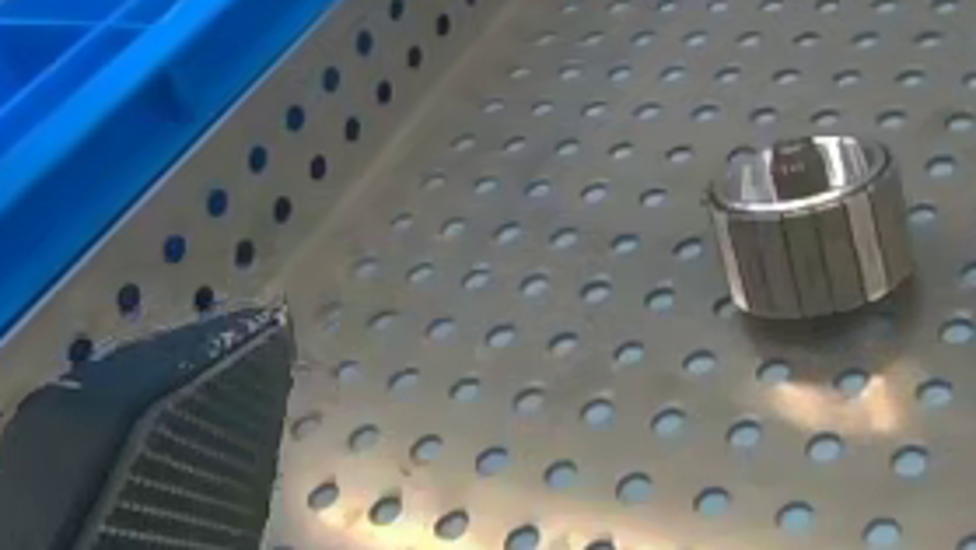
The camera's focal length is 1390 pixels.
- object width the round ridged roller seen at column 809, row 211: 4 cm
